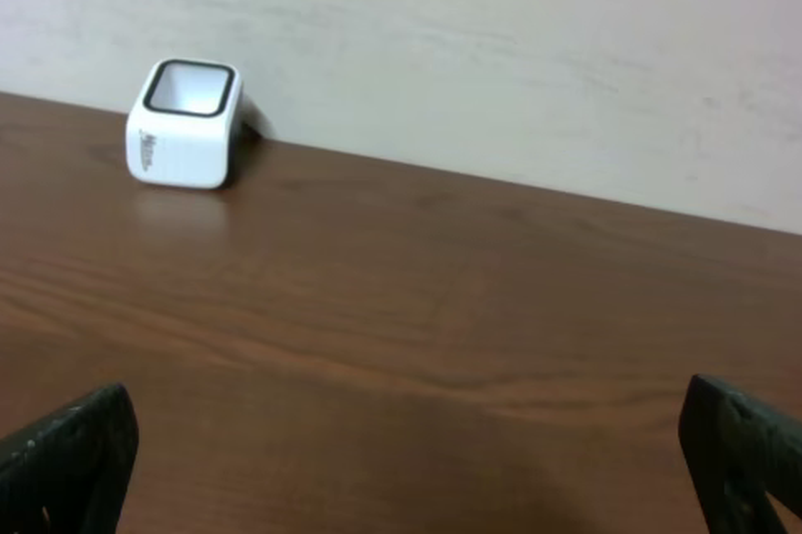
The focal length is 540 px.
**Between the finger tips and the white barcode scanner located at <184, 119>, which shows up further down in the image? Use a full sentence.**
In the image, the finger tips appear further down.

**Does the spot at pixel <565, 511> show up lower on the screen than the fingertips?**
Yes.

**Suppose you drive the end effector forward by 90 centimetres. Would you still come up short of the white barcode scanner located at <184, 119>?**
no

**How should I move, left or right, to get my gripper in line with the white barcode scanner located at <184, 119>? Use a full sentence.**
In the photo, the white barcode scanner located at <184, 119> is found to the left of the gripper.

